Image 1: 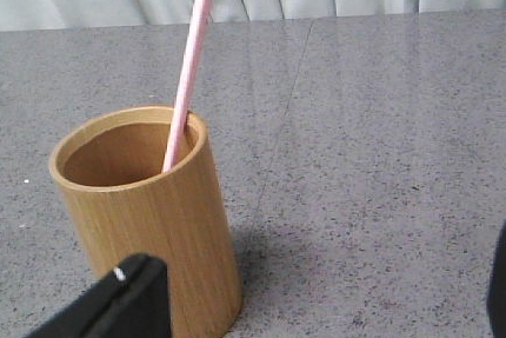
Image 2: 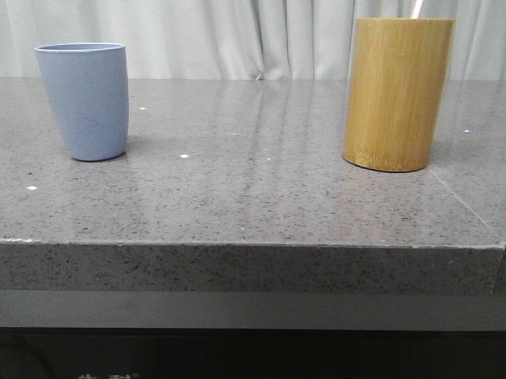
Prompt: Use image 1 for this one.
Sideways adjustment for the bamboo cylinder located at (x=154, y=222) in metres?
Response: left: 0.084 m

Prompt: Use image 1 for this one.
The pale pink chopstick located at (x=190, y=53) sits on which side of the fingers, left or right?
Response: left

